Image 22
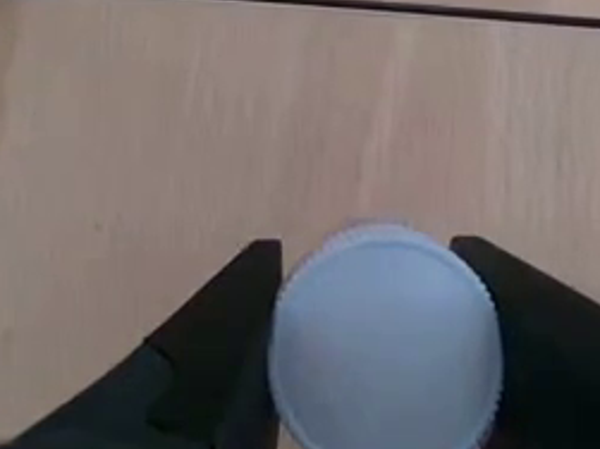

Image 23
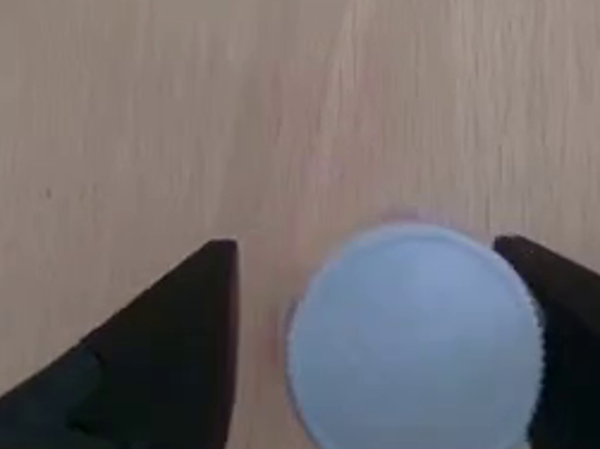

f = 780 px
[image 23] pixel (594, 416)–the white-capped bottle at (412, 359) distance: 2.1 cm
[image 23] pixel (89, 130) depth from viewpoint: 14.2 cm
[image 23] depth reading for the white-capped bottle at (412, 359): 8.0 cm
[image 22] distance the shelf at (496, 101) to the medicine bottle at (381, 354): 8.5 cm
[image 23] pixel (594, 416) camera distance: 8.4 cm
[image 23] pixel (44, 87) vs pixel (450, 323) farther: pixel (44, 87)
